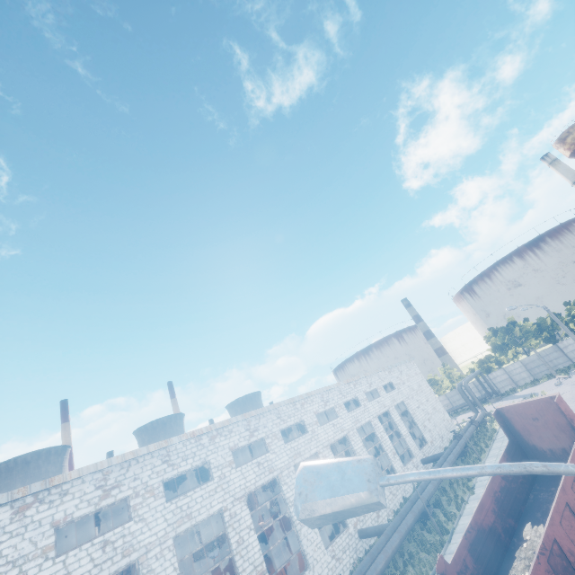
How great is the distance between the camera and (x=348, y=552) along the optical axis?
1945 centimetres

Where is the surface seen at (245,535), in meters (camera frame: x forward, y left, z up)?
(16.22, 2.36, -14.01)

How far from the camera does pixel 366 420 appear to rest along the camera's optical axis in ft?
95.8

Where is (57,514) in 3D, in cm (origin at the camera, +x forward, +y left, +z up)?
(1227, 984, -968)

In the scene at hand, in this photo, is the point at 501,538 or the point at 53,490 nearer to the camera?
the point at 501,538

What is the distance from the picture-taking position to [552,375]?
45.1m

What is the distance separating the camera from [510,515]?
10703 millimetres

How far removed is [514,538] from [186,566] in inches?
1200

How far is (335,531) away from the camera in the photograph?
23578mm

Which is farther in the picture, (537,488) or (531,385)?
(531,385)

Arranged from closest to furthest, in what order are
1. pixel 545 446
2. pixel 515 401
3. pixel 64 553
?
pixel 545 446 < pixel 64 553 < pixel 515 401

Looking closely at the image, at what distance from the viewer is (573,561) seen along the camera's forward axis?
7734 millimetres

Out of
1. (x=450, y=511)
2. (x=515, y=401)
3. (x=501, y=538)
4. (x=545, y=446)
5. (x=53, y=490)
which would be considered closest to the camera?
(x=501, y=538)

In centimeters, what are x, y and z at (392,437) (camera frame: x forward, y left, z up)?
(3759, -1369, -1956)

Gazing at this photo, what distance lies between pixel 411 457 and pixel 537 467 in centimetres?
3496

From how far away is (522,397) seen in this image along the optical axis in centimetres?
4181

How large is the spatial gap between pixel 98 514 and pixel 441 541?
28.5 meters

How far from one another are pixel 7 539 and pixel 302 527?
15.0m

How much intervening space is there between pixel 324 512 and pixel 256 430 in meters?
20.1

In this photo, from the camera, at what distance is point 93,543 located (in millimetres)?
12438

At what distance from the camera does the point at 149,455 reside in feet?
51.4

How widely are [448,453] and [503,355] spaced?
3332 cm

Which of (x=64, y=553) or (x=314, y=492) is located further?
(x=64, y=553)
